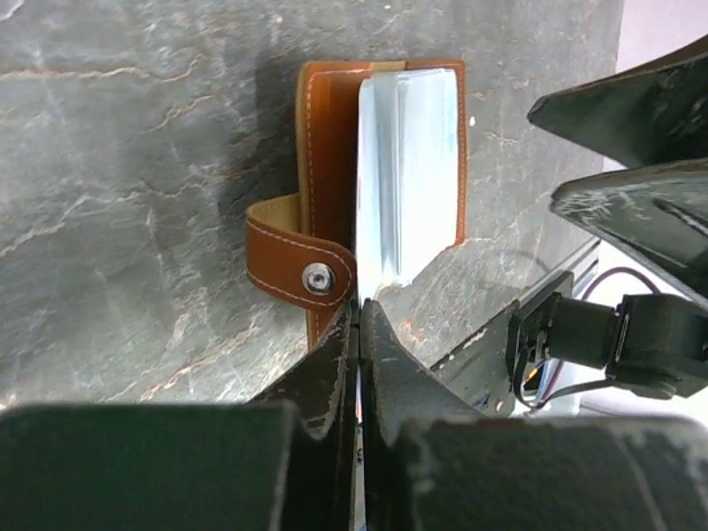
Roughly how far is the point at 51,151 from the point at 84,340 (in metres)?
0.049

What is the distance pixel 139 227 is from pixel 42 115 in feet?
0.123

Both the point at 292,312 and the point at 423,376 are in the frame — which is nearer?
the point at 423,376

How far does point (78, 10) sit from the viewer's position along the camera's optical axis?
0.398 feet

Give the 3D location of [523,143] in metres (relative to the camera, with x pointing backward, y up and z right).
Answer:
(-0.404, 0.096, 0.133)

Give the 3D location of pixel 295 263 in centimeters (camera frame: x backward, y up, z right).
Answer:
(-15.3, 0.1, -1.7)

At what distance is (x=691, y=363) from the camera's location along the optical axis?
421mm

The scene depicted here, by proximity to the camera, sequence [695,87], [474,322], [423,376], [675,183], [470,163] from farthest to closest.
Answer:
[474,322]
[470,163]
[695,87]
[675,183]
[423,376]

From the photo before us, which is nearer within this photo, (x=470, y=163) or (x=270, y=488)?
(x=270, y=488)

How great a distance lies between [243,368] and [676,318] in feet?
1.318

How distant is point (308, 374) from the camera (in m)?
0.093

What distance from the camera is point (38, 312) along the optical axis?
12.8 centimetres

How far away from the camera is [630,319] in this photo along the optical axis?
461 mm

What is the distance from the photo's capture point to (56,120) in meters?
0.122

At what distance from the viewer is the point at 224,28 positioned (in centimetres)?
15.6

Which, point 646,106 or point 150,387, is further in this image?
point 646,106

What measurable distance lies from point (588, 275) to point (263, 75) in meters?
0.671

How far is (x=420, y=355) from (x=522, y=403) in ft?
0.779

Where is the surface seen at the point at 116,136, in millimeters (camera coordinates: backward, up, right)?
(-135, 33, -62)

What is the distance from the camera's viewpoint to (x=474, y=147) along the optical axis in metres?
0.325

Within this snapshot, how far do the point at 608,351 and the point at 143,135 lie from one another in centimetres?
45.0

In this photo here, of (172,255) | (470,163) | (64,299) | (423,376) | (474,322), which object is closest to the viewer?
(423,376)

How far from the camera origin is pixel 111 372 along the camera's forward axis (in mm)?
147
